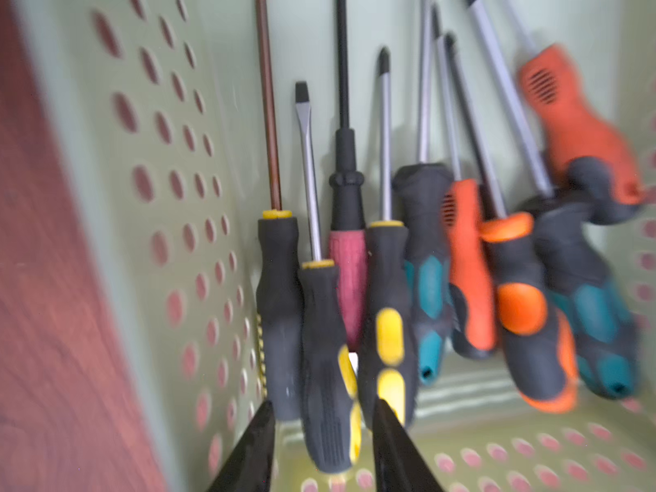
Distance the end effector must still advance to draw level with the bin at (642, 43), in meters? 0.094
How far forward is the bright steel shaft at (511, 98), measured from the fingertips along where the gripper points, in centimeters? 8.6
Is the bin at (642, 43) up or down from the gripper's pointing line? up
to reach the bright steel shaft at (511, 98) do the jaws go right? Yep.
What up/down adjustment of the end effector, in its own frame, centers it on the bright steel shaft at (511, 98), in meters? up: 0.089
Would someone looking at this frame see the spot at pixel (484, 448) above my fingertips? Nope.
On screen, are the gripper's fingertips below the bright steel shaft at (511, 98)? Yep.
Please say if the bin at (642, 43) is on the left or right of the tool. right
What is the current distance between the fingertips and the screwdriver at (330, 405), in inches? 0.7
